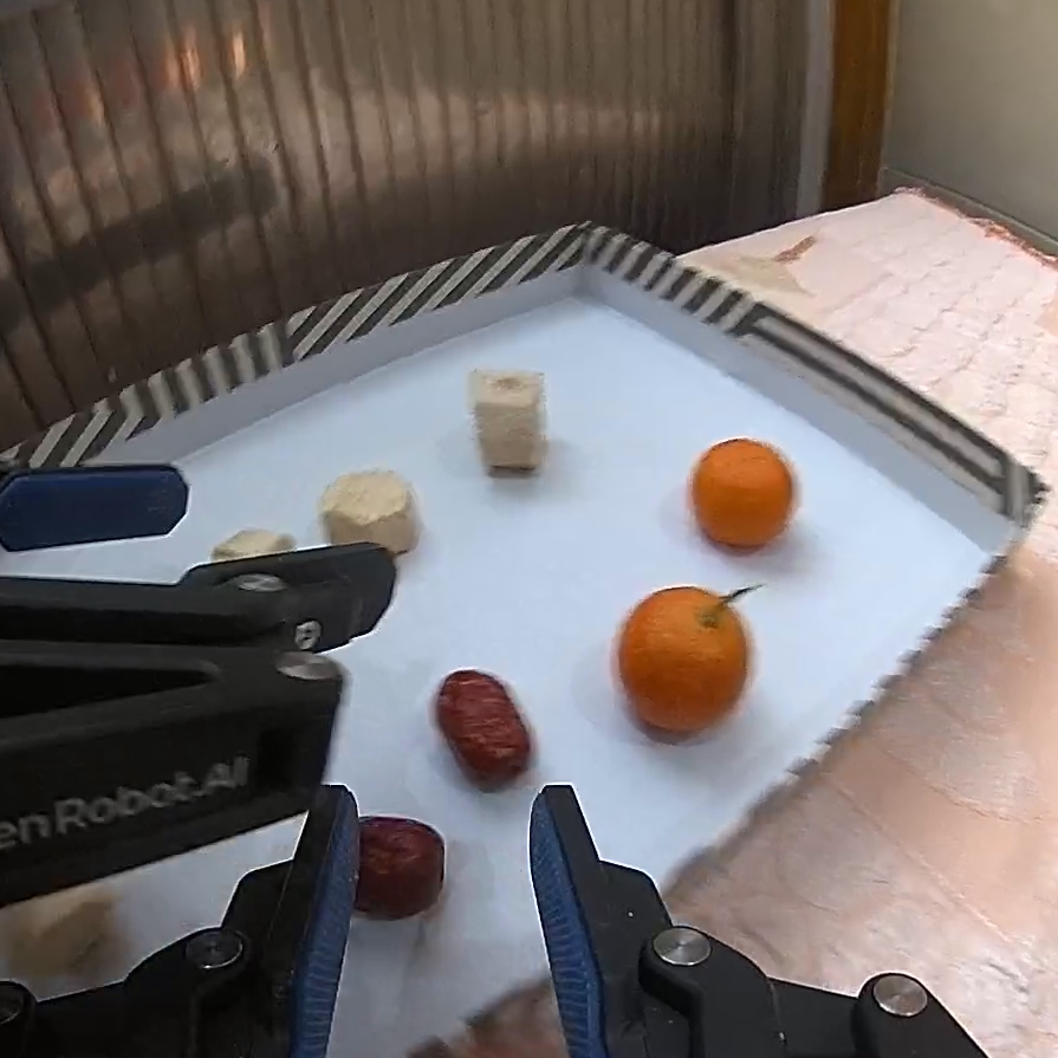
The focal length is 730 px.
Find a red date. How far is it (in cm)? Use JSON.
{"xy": [482, 729], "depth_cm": 15.5}
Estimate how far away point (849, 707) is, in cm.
16.2
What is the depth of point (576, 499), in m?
0.220
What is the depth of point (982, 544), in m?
0.188
